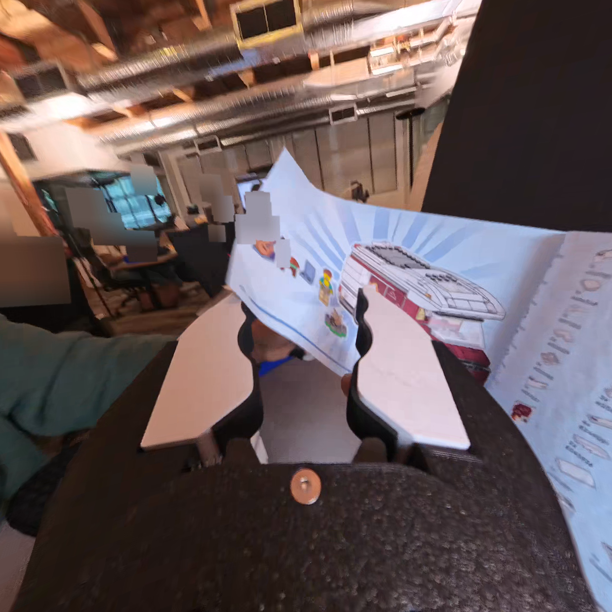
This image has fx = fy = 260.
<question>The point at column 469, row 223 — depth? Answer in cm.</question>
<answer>17.0</answer>
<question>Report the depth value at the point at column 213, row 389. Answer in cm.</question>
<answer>7.4</answer>
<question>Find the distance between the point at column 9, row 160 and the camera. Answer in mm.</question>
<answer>3931</answer>
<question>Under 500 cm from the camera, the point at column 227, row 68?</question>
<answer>yes</answer>
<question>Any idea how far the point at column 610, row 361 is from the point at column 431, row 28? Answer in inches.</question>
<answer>232.1</answer>
